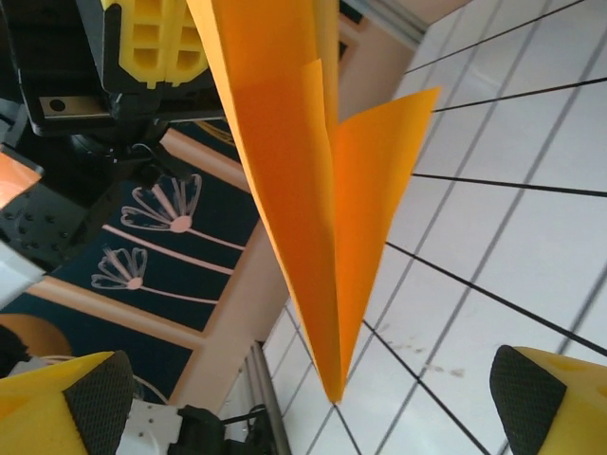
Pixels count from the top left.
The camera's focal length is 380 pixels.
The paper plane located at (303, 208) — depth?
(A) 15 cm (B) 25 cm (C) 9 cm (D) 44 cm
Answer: C
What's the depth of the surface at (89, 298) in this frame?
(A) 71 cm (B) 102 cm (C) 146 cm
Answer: A
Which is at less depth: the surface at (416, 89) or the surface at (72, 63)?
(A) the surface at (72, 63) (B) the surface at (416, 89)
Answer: A
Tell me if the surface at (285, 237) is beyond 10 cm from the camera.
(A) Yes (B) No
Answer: B
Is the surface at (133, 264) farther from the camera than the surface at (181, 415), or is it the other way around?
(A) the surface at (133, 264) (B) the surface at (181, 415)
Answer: A
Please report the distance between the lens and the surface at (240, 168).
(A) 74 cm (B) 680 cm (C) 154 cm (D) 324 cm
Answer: A
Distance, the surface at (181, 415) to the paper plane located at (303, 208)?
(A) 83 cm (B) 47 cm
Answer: B
